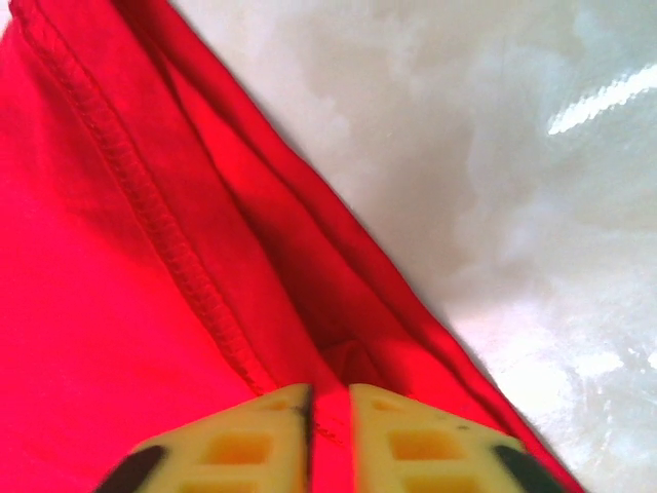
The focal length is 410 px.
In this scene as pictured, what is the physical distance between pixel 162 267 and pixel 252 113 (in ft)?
0.153

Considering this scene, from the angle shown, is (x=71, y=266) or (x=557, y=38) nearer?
(x=557, y=38)

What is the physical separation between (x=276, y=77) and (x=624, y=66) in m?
0.070

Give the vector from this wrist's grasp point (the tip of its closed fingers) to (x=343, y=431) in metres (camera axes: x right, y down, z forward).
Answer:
(0.003, 0.014, 0.016)

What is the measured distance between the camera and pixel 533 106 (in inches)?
3.16

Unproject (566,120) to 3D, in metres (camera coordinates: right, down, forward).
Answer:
(0.047, -0.026, 0.080)

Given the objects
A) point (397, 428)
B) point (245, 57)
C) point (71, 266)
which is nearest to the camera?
point (397, 428)

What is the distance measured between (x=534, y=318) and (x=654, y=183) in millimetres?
37

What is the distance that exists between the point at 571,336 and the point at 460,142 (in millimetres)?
53

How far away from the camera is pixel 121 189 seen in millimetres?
101

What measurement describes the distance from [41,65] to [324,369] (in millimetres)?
103

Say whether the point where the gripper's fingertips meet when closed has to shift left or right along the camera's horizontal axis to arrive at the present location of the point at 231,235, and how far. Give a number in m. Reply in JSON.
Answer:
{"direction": "left", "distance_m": 0.025}

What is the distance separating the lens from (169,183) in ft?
0.326

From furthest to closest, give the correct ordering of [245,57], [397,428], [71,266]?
[71,266], [245,57], [397,428]

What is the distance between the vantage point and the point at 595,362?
0.095 m

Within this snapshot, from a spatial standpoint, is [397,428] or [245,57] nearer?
[397,428]

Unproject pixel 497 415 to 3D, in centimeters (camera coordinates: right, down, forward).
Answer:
(4.4, 4.3, 10.6)

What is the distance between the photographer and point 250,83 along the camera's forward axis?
0.315 feet

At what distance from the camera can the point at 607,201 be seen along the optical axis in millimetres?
82

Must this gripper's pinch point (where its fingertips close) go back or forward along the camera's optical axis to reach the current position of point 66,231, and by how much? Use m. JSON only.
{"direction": "forward", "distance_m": 0.020}

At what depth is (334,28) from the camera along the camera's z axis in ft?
0.283

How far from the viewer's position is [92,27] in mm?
92

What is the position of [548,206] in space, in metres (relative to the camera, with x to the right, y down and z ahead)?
(0.047, -0.009, 0.086)

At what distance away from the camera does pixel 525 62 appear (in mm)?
78

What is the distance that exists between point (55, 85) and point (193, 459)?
9.3cm

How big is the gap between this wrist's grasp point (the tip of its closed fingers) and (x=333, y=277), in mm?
30

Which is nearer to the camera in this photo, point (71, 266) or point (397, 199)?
point (397, 199)
